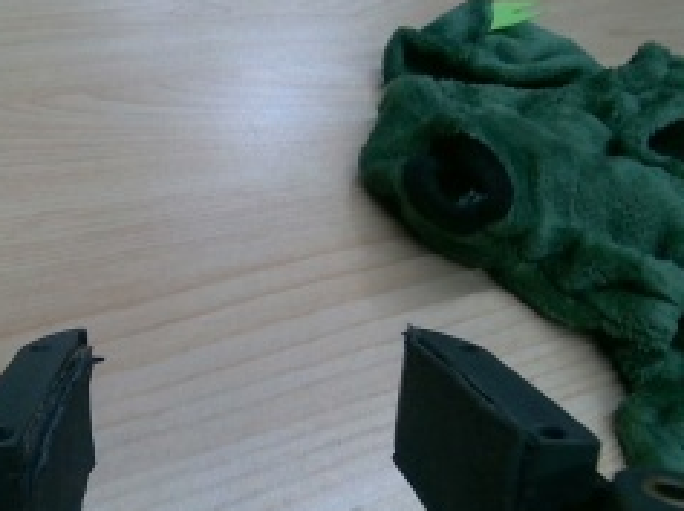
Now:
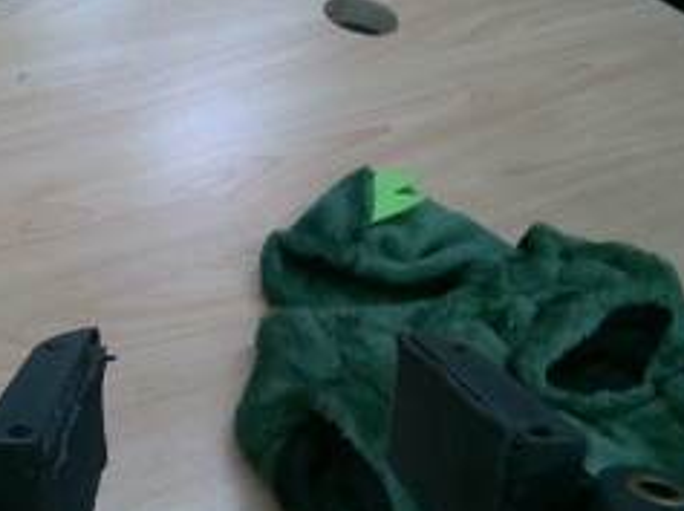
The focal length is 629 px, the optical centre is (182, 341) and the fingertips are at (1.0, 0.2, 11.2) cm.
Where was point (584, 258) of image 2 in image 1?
out of view
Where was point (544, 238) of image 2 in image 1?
[654, 50]
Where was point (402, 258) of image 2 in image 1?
[516, 60]
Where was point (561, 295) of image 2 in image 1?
[665, 96]
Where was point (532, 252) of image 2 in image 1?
[642, 57]
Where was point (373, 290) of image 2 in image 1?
[488, 80]
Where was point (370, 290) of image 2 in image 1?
[486, 80]
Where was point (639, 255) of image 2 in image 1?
out of view
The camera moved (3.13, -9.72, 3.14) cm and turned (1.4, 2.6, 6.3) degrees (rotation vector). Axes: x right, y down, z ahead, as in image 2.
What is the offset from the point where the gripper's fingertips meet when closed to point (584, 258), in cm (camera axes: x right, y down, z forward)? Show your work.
In image 1: out of view, so can't triangulate
Depth by eye ~ 23.9 cm
Right of the camera = (x - centre x) * depth / focal length = (584 - 182) * 23.9 / 629 = 15.3 cm
Down from the camera = (y - centre y) * depth / focal length = (258 - 341) * 23.9 / 629 = -3.2 cm
From the fingertips = (right, down, depth) - fingertips = (15.3, -3.2, 23.9) - (1.0, 0.2, 11.2) = (14.3, -3.4, 12.7) cm
Between the fingers? no
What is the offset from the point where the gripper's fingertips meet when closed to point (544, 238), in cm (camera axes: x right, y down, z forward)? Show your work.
In image 1: (654, 50)
Lens distortion: small
Without the rotation = (654, 50) rotated by (-1.4, -2.6, -6.3) degrees = (574, 31)
Disparity in y = 31 - 238 = -207 px
Pixels from centre = 31 - 341 = -310 px
Depth = (focal length * move down - pixels from centre * move ahead) / disparity = (629 * (-9.72) - (-310) * 3.14) / (-207) = (-6113.88 - (-973.4)) / (-207) = -5140.48 / (-207) = 24.8 cm
Right of the camera = (x - centre x) * depth / focal length = (544 - 182) * 24.8 / 629 = 14.3 cm
Down from the camera = (y - centre y) * depth / focal length = (238 - 341) * 24.8 / 629 = -4.1 cm
From the fingertips = (right, down, depth) - fingertips = (14.3, -4.1, 24.8) - (1.0, 0.2, 11.2) = (13.3, -4.3, 13.6) cm
Between the fingers? no
